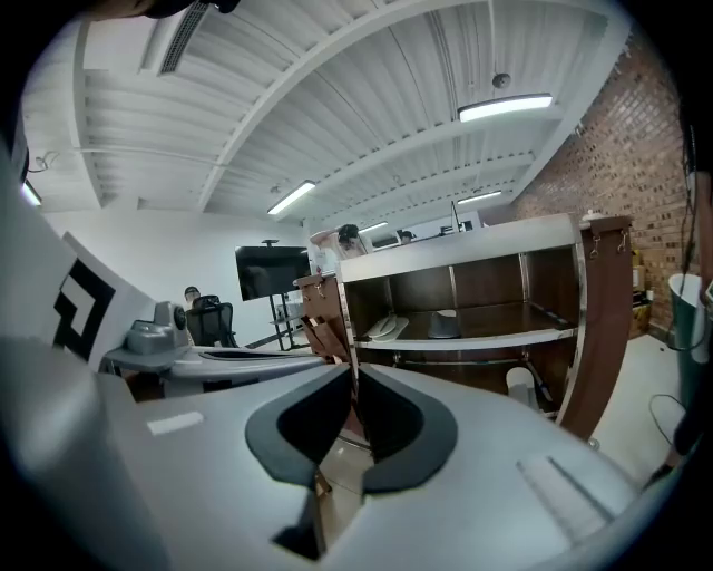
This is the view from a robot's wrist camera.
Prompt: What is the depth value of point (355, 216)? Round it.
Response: 16 feet, roughly.

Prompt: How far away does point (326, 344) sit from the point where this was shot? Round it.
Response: 2 feet or so.

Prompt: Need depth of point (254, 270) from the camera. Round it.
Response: Estimated at 7 feet.

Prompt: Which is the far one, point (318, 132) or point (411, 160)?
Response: It's point (411, 160).

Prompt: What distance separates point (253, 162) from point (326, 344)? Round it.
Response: My estimate is 9 feet.

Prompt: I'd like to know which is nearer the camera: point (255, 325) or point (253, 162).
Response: Point (253, 162), by the look of it.

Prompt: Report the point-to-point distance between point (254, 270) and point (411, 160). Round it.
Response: Close to 10 feet.

